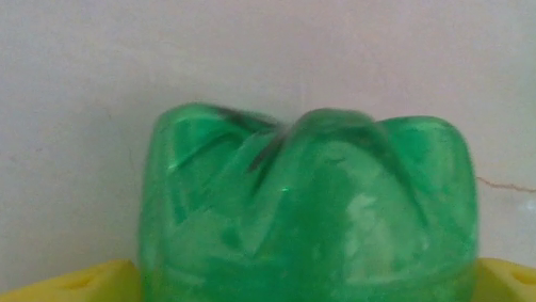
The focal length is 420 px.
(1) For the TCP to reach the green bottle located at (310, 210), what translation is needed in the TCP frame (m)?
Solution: Right by 0.001 m / up by 0.029 m / back by 0.013 m.
